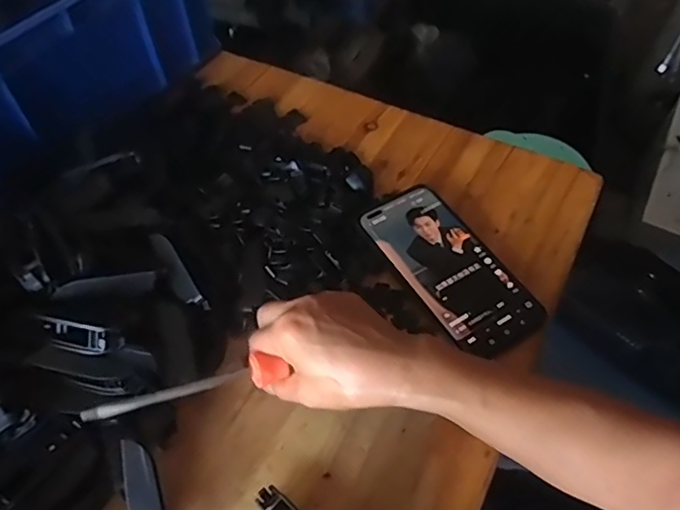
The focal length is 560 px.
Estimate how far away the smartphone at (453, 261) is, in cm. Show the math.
Opposite edges: (384, 203), (518, 345)
Physical size parallel to the image plane ≈ 15.7 cm
Size in pixels = √((518 − 384)² + (345 − 203)²) = 195 px
Depth = focal length × physical size ÷ size in pixels = 560 × 15.7 ÷ 195 = 45.1 cm
